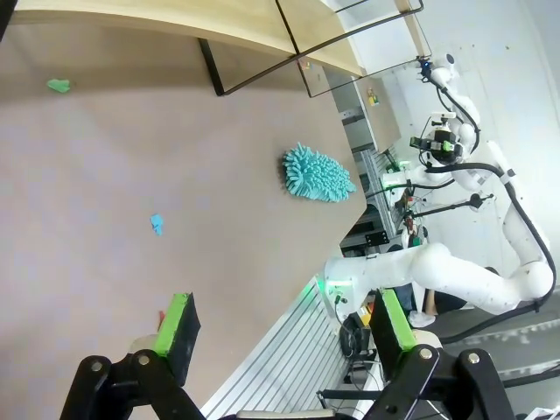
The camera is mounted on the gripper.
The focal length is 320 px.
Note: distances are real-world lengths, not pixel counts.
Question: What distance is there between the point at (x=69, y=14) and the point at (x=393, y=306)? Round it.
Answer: 10 in.

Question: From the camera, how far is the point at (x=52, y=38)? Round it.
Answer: 10 in.

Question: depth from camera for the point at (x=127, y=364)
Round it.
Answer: 4 in.

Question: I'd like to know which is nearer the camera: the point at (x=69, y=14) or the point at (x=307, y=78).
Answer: The point at (x=69, y=14).

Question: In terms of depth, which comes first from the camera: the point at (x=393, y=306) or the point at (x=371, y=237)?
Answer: The point at (x=393, y=306).

